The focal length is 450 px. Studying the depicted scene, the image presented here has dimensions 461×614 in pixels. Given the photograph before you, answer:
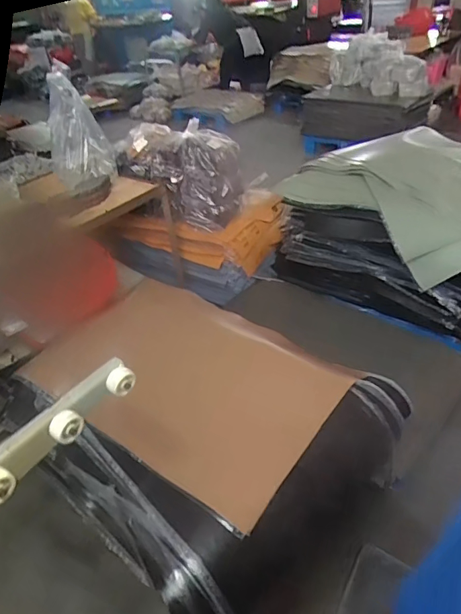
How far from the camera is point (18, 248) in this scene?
1619 millimetres

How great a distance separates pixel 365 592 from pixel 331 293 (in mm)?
1214

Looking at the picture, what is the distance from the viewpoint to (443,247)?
4.625ft

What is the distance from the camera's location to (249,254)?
6.743 feet

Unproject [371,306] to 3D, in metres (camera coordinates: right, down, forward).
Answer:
(0.620, -0.001, 1.962)

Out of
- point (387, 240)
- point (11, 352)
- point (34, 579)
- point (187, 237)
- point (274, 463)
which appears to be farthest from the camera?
point (187, 237)

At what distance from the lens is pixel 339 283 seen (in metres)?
1.995

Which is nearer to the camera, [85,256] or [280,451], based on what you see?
[280,451]

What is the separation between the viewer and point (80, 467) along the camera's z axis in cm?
103.8

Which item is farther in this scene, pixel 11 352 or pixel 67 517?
pixel 11 352

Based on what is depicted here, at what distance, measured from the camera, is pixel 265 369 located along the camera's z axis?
1.191 metres

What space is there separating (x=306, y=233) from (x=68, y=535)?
1424 millimetres

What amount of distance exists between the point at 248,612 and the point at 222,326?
0.713 m

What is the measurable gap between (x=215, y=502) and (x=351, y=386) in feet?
1.382

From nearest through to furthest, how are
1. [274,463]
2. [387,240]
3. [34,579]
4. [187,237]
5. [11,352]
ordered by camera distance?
[274,463] → [34,579] → [387,240] → [11,352] → [187,237]

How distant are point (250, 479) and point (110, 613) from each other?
642 millimetres

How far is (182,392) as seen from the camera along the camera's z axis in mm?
1249

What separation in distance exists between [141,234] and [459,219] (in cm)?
131.6

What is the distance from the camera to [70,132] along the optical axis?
169.0 centimetres

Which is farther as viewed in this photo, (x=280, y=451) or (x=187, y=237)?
(x=187, y=237)

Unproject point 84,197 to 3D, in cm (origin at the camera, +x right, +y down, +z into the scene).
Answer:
(-52.1, -39.2, 158.9)

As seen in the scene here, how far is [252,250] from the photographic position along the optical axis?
6.717ft

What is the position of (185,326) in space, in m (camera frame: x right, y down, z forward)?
(-0.134, 0.060, 1.340)
